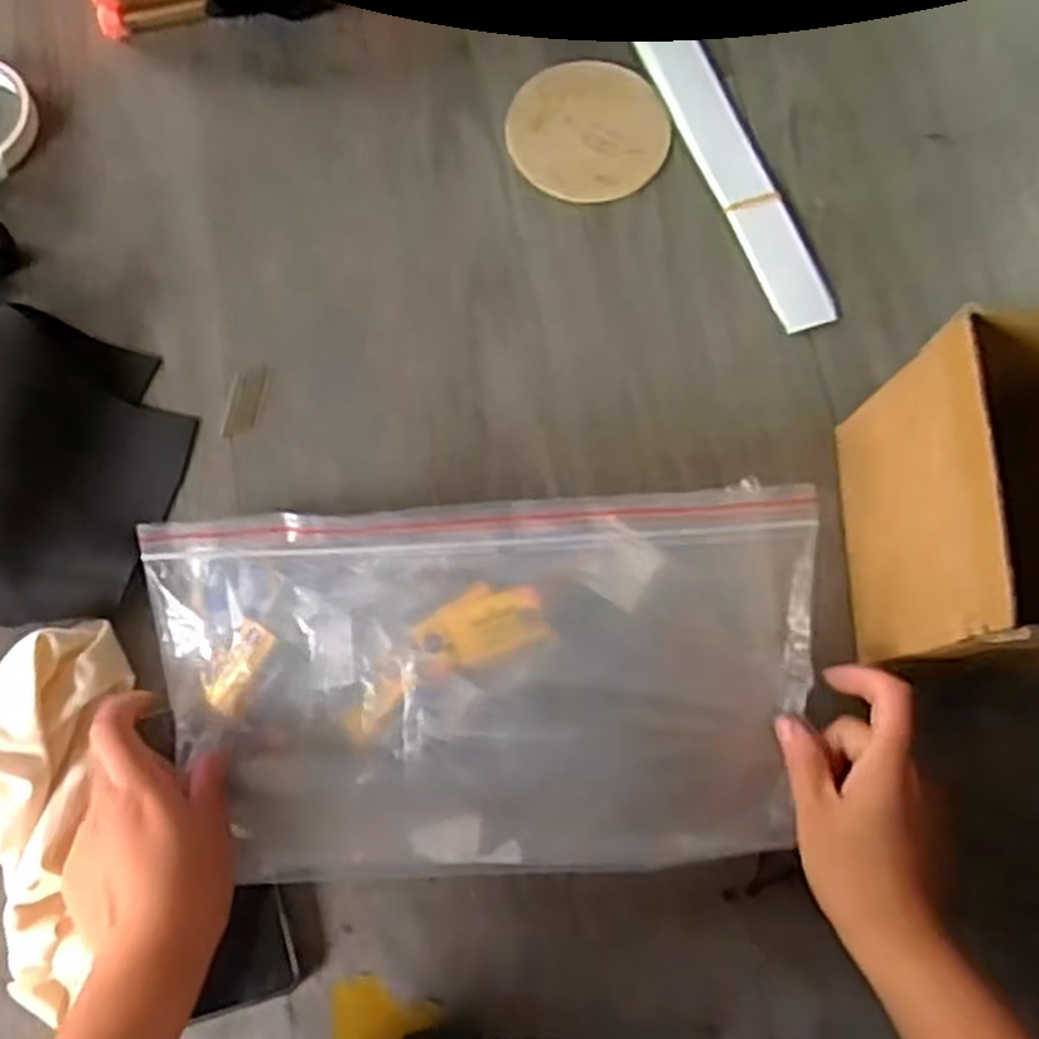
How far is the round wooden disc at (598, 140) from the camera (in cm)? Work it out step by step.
Edge pixels: (504, 132), (672, 132)
True span ≈ 11.3 cm
Apparent span = 672 − 504 = 168 px
Focal length ≈ 930 px
Depth = focal length × true span ÷ apparent span = 930 × 11.3 ÷ 168 = 62.6 cm
